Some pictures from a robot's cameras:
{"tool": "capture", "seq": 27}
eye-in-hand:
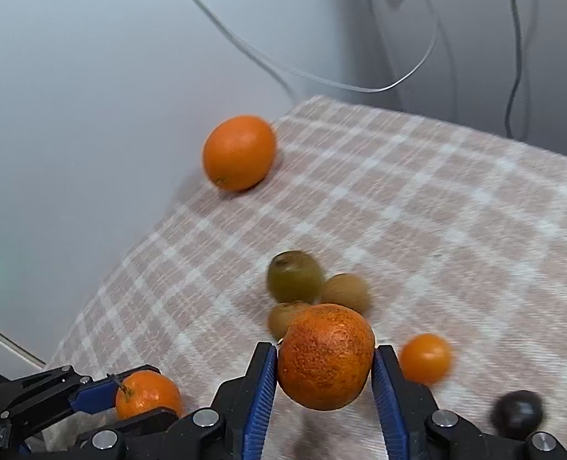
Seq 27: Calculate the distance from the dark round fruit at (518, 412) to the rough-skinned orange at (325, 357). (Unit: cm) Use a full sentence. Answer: A straight line from the dark round fruit at (518, 412) to the rough-skinned orange at (325, 357) would be 8 centimeters long.
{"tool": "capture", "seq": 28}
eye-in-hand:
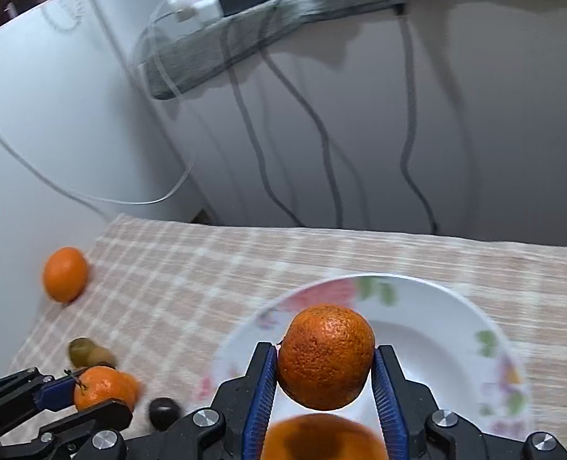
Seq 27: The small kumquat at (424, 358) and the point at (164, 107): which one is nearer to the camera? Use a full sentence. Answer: Looking at the small kumquat at (424, 358) and the point at (164, 107), what sits nearer the lens is the small kumquat at (424, 358).
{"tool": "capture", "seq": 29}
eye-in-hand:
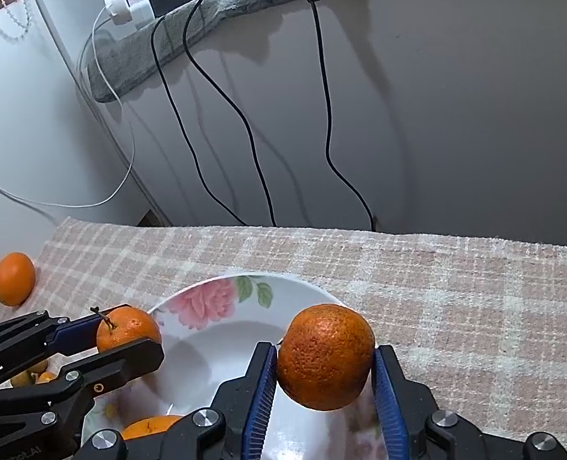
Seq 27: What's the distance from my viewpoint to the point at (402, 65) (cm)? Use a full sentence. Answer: The camera sees the point at (402, 65) at a depth of 45 centimeters.
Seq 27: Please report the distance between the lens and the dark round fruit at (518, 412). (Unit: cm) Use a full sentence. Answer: The dark round fruit at (518, 412) sits 9 centimeters from the camera.
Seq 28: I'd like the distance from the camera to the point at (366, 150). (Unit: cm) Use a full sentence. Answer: The camera depth at the point at (366, 150) is 43 centimeters.
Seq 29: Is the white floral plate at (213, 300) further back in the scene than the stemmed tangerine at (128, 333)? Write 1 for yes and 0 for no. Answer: 1
